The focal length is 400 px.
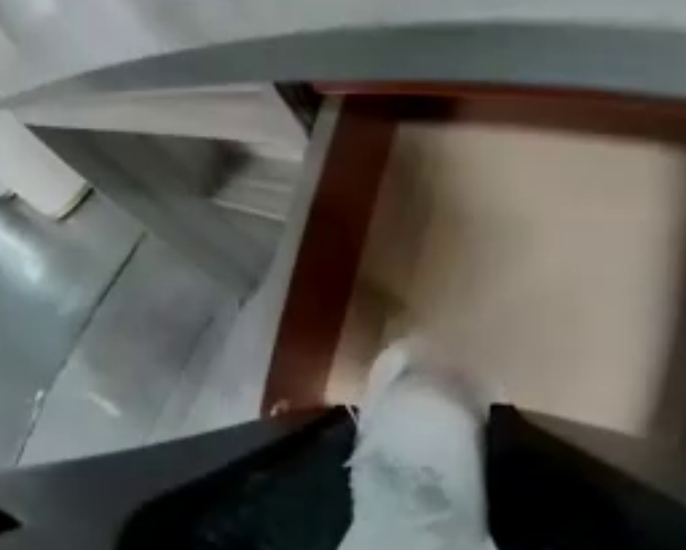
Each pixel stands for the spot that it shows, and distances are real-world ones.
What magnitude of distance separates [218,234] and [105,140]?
1.039 ft

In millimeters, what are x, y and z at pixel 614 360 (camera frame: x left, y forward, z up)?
(-115, 151, -41)

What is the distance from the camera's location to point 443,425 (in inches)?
3.73

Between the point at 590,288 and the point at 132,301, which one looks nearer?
the point at 590,288

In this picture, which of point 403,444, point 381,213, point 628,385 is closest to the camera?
point 403,444

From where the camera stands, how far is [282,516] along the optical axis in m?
0.077

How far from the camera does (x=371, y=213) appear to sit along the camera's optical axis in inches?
8.55

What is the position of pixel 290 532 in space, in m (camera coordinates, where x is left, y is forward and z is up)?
(0.012, 0.080, -0.053)

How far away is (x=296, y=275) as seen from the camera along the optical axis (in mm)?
184

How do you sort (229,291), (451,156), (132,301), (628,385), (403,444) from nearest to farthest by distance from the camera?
(403,444) < (628,385) < (451,156) < (132,301) < (229,291)

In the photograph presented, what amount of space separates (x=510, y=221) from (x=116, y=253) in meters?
0.937

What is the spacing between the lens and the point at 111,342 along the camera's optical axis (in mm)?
860

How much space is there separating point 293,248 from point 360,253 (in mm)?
50

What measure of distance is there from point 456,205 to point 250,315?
2.943ft

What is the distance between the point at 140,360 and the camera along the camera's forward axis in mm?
920

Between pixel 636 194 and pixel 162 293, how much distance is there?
3.145 feet

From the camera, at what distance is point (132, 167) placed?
70.3 cm

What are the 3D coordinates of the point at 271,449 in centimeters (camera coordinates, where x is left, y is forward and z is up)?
(1.4, 7.8, -3.3)

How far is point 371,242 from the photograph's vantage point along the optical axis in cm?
21.9

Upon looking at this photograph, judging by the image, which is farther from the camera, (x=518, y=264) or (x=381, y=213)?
(x=381, y=213)

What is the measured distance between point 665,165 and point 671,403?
10.6 centimetres

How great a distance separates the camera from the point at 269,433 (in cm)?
8.3
